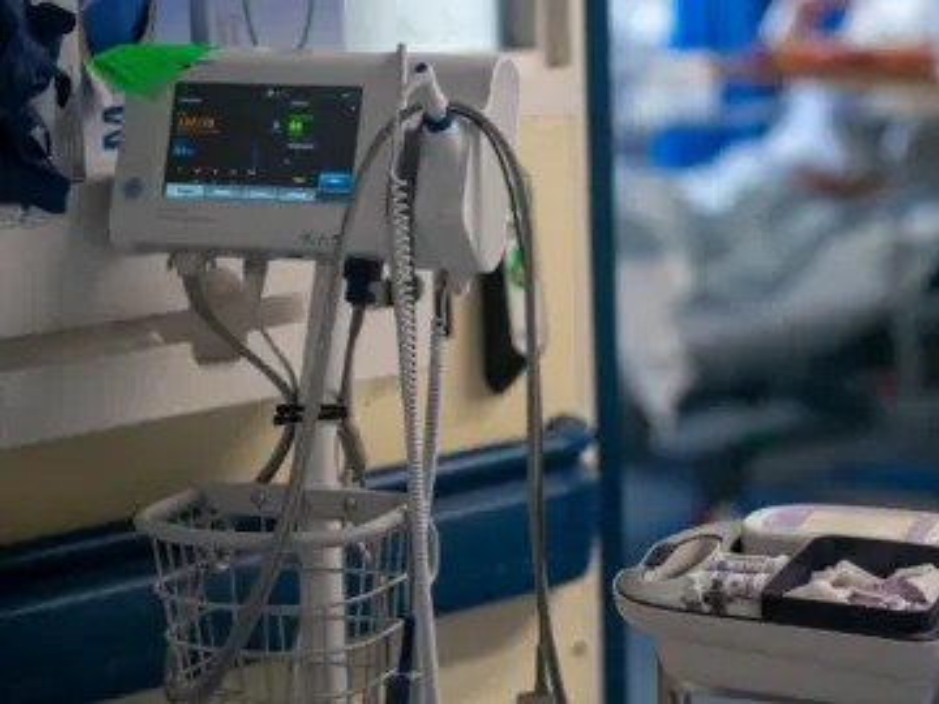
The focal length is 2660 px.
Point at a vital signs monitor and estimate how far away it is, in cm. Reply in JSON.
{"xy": [298, 155], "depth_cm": 177.9}
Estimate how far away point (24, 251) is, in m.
1.83
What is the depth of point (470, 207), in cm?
172.2
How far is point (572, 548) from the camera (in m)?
2.24
